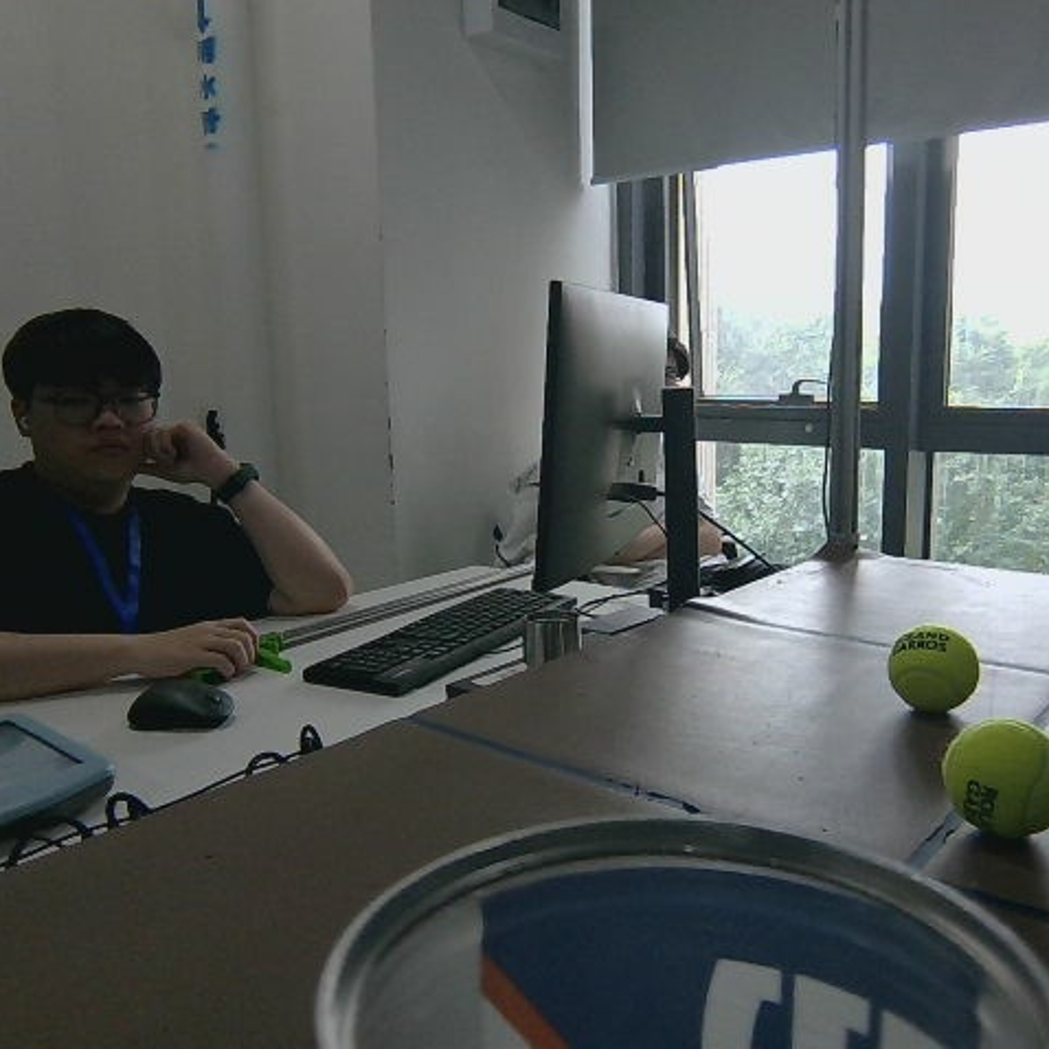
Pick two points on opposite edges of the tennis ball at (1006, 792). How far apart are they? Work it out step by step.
Actual span ≈ 6.4 cm
Edges: (1006, 720), (1006, 837)
Span in the image = 837 − 720 = 117 px
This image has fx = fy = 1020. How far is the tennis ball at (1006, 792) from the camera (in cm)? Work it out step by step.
Distance = focal length × actual span ÷ span in the image = 1020 × 6.4 ÷ 117 = 55.8 cm
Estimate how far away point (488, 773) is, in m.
0.685
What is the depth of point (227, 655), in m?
1.215
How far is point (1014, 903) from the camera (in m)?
0.516
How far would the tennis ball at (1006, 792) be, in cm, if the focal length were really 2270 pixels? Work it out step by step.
Distance = focal length × actual span ÷ span in the image = 2270 × 6.4 ÷ 117 = 124.2 cm
